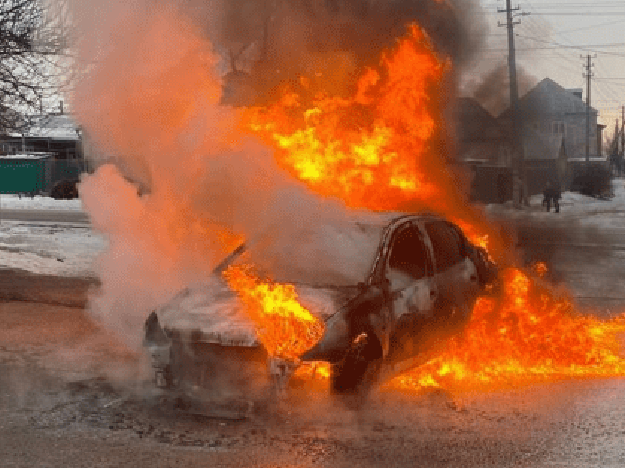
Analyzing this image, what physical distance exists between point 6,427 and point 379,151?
496 centimetres

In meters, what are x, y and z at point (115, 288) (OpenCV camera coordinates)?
(-2.06, 0.57, 8.78)

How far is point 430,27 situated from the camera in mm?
11162

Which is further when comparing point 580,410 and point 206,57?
point 206,57

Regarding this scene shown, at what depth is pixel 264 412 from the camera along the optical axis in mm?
5607

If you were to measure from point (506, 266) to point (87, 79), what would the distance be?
17.4 feet

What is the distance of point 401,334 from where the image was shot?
6.19 m

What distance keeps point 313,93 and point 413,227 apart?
3398 millimetres

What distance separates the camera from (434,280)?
683 centimetres

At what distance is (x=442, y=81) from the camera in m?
11.1

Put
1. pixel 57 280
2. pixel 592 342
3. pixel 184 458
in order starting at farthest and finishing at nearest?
pixel 57 280, pixel 592 342, pixel 184 458

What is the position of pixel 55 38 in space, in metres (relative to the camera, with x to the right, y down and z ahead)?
(-4.00, -3.07, 12.95)

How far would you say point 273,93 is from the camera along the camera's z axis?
32.4 feet

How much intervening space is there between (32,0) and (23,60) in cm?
95

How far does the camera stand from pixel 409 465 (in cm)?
478

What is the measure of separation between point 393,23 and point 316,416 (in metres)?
6.63

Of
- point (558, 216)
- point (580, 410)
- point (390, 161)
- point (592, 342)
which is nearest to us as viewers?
point (580, 410)

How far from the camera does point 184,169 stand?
8296mm

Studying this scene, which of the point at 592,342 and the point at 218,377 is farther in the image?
the point at 592,342

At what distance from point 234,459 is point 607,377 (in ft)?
11.3

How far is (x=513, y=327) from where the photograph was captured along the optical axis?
7516 millimetres

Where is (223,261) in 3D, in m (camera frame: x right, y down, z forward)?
(-0.73, 0.22, 6.82)

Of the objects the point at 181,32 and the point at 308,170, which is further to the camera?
the point at 181,32
